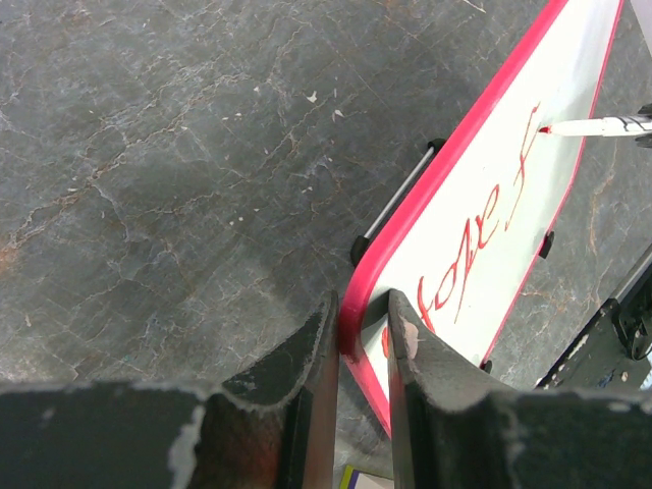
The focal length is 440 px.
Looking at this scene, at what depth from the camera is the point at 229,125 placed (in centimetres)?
32.6

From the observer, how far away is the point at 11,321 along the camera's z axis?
259 mm

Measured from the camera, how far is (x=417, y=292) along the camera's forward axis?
164mm

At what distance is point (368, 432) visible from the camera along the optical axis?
0.344m

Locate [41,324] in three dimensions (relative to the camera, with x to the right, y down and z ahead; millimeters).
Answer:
(-161, 45, 264)

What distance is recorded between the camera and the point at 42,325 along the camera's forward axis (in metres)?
0.264

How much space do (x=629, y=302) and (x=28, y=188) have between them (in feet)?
2.010

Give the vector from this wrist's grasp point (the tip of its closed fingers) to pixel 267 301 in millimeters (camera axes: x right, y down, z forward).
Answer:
(-54, 22, 174)

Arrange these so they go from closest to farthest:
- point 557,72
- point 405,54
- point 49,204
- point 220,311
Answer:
point 557,72
point 49,204
point 220,311
point 405,54

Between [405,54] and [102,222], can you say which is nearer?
[102,222]

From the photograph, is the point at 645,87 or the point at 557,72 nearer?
the point at 557,72

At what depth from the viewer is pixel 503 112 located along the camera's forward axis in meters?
0.173

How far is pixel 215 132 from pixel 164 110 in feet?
0.115

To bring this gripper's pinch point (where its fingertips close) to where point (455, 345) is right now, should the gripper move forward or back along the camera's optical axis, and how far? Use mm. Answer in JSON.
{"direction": "forward", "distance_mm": 105}

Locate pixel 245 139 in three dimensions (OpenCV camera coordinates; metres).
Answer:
(-0.058, -0.077, 0.329)

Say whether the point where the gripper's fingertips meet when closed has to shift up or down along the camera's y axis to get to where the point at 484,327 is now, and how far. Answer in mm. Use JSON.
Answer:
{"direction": "down", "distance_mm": 42}

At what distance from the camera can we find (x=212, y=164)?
31.7 centimetres

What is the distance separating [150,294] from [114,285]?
0.021 meters

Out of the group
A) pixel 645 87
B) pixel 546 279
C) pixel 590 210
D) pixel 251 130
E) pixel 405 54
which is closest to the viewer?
pixel 251 130

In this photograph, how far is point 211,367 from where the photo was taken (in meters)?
0.301

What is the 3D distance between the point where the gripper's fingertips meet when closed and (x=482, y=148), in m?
0.076

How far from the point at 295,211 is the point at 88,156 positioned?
0.455 ft

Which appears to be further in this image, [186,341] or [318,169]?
[318,169]

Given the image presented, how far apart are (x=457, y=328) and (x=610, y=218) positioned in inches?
16.57

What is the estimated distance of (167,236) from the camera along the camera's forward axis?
29.9 centimetres

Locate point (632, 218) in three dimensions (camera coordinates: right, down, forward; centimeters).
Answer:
(41.6, -3.5, 55.7)

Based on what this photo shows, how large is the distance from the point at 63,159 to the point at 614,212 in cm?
59.5
